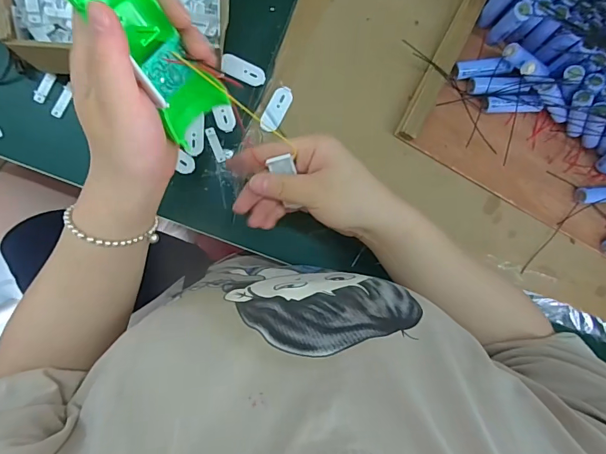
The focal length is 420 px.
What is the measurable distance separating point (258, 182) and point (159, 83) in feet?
0.342

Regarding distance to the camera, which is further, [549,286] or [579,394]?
[549,286]

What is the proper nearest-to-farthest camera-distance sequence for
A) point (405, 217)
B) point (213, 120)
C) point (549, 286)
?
1. point (405, 217)
2. point (213, 120)
3. point (549, 286)

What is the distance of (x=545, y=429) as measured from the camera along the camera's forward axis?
0.222 metres

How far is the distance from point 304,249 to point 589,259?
1.117 ft

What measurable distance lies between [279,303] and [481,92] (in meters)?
0.329

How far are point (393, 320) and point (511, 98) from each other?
306 mm

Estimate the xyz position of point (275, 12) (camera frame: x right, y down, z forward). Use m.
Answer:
(-0.029, -0.227, 0.443)

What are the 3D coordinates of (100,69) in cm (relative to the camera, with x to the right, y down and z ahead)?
(-10.8, -8.4, 22.4)

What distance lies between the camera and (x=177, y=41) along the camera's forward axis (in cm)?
26.1

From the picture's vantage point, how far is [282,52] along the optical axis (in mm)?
446

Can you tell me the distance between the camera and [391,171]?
0.465 meters

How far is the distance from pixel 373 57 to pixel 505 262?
28.4 cm

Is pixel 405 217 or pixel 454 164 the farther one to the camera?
pixel 454 164

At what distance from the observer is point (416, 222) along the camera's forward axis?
351 mm

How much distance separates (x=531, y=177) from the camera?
48.2 cm

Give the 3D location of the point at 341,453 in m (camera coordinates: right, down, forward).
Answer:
(0.017, 0.103, 0.191)

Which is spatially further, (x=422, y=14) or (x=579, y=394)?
(x=422, y=14)

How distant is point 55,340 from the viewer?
1.026 ft

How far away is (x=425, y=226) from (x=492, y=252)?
18.4 centimetres

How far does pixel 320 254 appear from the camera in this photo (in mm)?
473

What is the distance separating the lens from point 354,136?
46.2 centimetres

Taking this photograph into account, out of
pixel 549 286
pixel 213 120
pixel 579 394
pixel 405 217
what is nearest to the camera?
pixel 579 394
